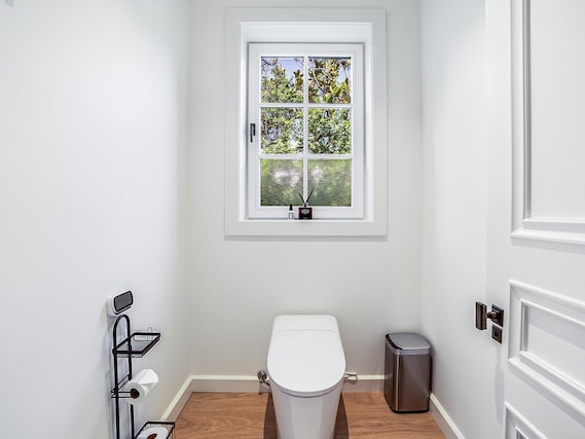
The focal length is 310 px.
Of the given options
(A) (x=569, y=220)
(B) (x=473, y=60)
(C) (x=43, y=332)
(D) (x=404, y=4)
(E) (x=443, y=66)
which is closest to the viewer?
(A) (x=569, y=220)

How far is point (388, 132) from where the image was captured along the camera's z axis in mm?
1798

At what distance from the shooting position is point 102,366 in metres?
1.04

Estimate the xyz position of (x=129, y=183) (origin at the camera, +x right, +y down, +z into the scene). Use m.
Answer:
(-0.62, -0.14, 1.21)

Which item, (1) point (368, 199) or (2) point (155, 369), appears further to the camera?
(1) point (368, 199)

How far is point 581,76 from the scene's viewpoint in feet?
2.04

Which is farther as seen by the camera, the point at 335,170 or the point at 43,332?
the point at 335,170

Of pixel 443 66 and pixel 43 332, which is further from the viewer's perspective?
pixel 443 66

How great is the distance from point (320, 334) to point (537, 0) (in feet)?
4.72

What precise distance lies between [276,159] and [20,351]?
155 cm

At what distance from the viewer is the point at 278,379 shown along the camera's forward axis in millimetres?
1218

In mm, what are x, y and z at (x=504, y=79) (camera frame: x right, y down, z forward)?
(580, -382, 820)

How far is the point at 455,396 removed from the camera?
1.38m

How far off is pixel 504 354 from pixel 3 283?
4.15 feet

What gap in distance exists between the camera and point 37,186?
0.80m

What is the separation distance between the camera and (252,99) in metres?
2.04

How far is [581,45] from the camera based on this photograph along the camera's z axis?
62 cm

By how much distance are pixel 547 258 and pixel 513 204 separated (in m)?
0.17

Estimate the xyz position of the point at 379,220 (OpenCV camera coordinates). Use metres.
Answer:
(0.51, 0.01, 1.79)

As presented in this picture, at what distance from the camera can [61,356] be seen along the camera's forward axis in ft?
2.85

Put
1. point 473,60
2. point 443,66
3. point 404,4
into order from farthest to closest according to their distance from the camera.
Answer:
point 404,4 → point 443,66 → point 473,60

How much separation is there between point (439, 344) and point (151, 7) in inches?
82.6

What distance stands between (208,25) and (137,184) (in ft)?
3.79
